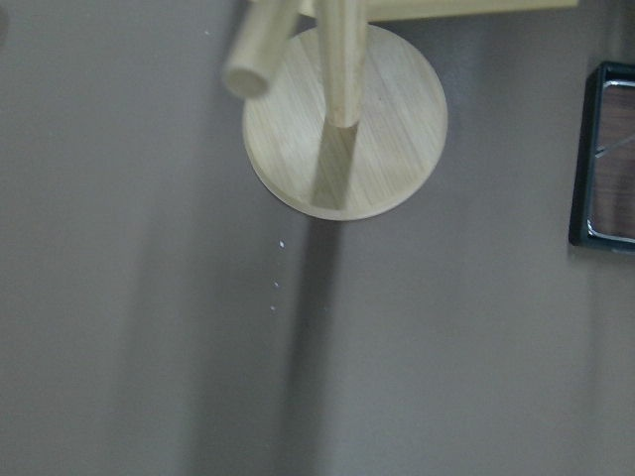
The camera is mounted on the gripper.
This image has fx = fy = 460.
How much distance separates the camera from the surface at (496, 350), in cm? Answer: 32.0 centimetres
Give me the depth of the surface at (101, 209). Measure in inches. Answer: 13.8 inches
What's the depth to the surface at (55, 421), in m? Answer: 0.334 metres
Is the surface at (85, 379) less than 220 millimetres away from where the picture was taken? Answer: no
